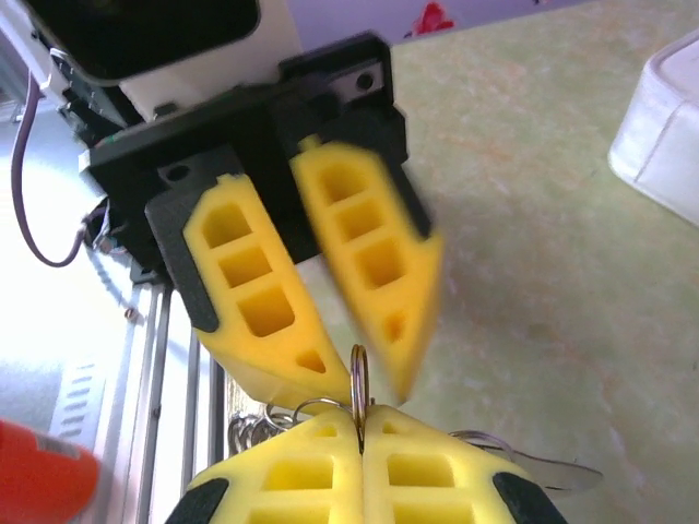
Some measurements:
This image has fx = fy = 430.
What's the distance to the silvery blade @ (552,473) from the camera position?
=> 265 mm
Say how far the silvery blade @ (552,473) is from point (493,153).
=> 300 mm
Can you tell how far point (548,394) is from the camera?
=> 292 mm
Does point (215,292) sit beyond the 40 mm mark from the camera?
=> Yes
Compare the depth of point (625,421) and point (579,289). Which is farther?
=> Point (579,289)
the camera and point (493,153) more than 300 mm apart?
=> Yes
